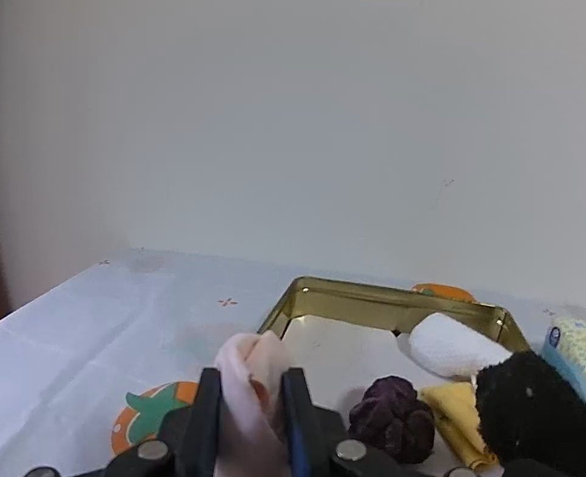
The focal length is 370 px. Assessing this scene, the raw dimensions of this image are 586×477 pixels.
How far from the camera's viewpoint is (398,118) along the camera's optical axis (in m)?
0.418

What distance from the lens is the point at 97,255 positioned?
0.568m

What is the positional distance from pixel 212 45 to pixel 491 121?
360 millimetres

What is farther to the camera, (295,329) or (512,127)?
(512,127)

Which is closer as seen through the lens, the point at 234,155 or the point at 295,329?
the point at 295,329

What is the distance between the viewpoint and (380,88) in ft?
1.352

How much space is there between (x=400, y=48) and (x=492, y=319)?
1.032 ft

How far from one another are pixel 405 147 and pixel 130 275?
37.2cm

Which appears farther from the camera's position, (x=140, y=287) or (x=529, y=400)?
(x=140, y=287)

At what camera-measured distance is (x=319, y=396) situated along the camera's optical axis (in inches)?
9.26

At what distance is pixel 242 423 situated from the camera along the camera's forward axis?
3.78 inches

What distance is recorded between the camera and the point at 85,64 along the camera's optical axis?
0.471 m

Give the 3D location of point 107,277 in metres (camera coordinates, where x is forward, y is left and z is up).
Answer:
(0.416, 0.228, -0.045)

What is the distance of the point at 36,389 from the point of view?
0.699 feet

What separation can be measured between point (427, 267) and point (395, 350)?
0.199 metres

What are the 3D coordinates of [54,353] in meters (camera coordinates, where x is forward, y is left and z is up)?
(0.259, 0.204, -0.094)

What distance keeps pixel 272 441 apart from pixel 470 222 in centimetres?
41.6

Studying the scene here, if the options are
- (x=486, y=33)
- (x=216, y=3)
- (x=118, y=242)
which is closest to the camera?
(x=486, y=33)

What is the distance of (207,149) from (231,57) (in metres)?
0.129

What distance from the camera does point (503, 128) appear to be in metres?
0.389

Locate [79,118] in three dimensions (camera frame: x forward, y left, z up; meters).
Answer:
(0.501, 0.330, 0.203)

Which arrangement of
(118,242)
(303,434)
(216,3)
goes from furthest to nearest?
(118,242) > (216,3) > (303,434)

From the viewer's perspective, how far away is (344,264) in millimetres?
484
